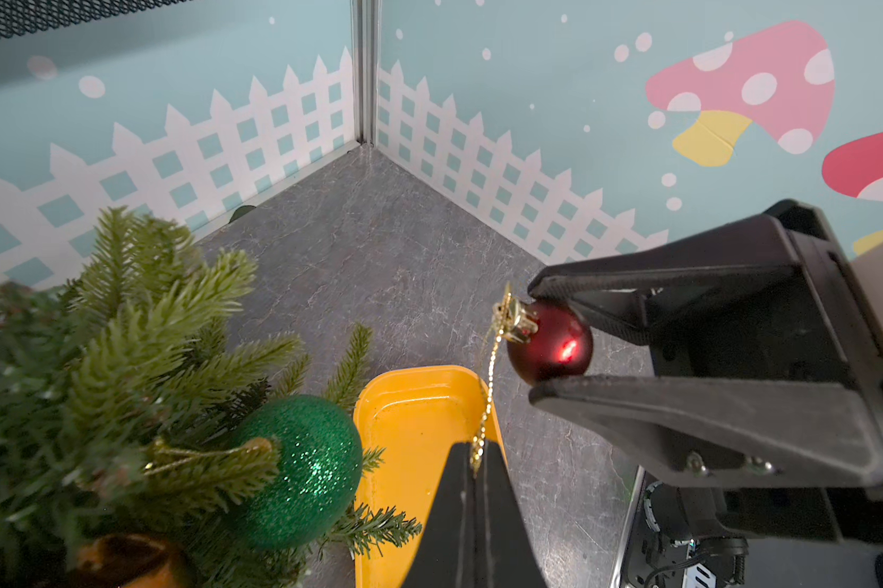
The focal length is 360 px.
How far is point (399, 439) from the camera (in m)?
0.448
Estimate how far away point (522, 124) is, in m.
0.595
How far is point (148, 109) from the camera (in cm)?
43.4
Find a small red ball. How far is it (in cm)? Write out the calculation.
Location: (557, 349)
Endpoints: (507, 349), (590, 329)
Size in pixels = √((590 − 507)² + (349 − 329)²) = 85 px
True size ≈ 2.4 cm
Distance from the camera = focal length × true size / size in pixels = 360 × 2.4 / 85 = 10.2 cm
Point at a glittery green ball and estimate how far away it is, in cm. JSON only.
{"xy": [288, 515], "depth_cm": 13.1}
